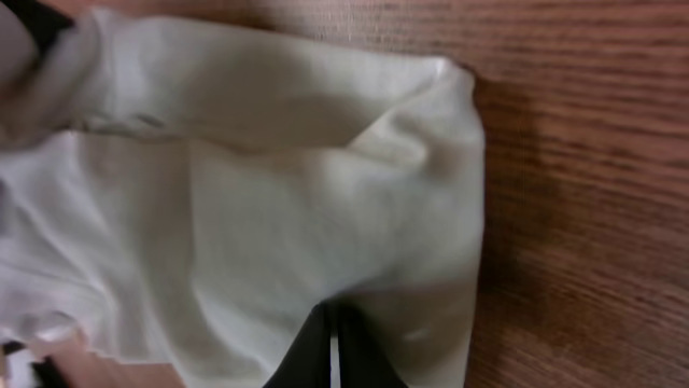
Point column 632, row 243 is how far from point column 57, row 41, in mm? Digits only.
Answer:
221
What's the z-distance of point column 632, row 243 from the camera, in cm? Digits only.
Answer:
7.5
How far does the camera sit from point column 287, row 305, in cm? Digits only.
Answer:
11.7
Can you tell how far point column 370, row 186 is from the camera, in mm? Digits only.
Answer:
101
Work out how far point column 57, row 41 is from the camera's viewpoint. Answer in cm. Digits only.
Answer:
15.5
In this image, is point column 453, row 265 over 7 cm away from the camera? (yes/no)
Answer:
Yes
